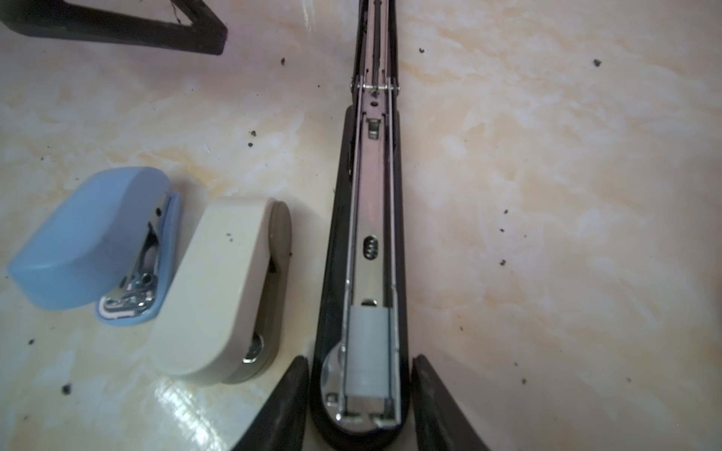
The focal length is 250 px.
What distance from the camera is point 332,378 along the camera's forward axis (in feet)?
0.275

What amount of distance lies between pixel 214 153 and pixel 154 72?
0.086 m

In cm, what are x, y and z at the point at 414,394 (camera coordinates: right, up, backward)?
(1.9, -5.5, -8.7)

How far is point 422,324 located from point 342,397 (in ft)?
0.149

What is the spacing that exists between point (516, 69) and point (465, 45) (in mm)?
40

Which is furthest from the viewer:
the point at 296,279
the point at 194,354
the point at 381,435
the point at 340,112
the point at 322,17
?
the point at 322,17

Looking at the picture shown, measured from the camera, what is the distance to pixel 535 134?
15.1cm

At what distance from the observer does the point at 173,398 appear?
0.096 meters

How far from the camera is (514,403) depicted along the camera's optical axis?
0.095m

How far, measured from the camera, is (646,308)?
0.361 ft

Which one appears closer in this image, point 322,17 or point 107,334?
point 107,334

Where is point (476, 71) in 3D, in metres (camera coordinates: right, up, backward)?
(0.081, 0.099, -0.174)

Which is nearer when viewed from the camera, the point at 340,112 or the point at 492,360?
the point at 492,360

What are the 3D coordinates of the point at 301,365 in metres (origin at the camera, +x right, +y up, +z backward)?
(-0.020, -0.045, -0.087)

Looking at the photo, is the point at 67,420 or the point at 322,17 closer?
the point at 67,420

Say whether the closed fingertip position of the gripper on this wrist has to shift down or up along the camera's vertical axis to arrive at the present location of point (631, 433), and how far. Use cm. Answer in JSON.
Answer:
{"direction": "down", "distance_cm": 2.1}

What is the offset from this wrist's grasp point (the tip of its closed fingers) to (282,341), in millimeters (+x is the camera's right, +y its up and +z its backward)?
(-30, 6, -10)

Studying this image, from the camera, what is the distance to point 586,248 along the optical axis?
0.398 ft

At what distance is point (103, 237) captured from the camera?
8.6 centimetres

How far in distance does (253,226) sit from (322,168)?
0.061 meters

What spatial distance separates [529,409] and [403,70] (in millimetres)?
186

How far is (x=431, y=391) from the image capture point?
0.242ft

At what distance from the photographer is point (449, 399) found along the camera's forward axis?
2.80 inches

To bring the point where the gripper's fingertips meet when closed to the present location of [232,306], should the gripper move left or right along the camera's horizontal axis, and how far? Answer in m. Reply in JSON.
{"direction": "left", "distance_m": 0.035}

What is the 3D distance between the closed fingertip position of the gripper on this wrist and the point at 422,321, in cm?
3.3

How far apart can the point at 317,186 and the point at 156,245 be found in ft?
0.254

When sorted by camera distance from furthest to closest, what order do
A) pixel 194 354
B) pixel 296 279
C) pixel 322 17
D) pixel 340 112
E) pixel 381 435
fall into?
pixel 322 17 → pixel 340 112 → pixel 296 279 → pixel 381 435 → pixel 194 354
